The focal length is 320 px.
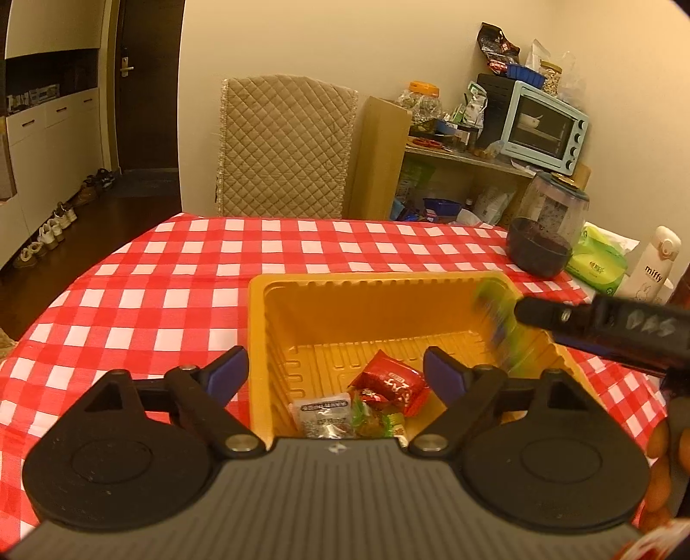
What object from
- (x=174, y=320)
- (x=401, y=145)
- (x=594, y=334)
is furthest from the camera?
(x=401, y=145)

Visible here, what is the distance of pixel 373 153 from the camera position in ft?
3.610

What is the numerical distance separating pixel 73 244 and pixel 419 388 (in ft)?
7.375

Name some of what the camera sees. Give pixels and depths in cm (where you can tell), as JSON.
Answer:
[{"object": "green tissue pack", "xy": [597, 262], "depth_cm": 47.4}, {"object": "red foil packet", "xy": [390, 383], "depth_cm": 24.4}, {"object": "small white sachet", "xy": [321, 409], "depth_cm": 22.4}, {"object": "white bottle", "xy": [655, 266]}, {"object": "red-and-white checked tablecloth", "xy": [172, 284], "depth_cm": 33.7}, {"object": "green-wrapped sweet", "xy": [371, 420], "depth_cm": 21.7}]

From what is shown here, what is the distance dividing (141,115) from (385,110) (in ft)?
8.070

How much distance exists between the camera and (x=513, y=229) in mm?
485

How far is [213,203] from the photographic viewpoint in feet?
4.191

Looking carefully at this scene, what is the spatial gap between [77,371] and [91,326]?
61 mm

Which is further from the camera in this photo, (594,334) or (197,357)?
(197,357)

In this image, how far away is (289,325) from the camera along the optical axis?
290mm

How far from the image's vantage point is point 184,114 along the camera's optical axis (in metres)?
1.037

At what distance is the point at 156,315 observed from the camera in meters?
0.298

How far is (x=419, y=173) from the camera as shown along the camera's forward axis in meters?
1.325

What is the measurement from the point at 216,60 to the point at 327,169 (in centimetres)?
60.9

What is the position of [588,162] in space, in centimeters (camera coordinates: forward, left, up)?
(101.5, -109.6, 47.7)

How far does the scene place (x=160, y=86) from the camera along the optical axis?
7.011 ft

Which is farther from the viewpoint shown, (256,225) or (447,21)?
(447,21)

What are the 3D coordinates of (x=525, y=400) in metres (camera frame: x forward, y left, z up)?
(0.081, -0.058, -0.040)
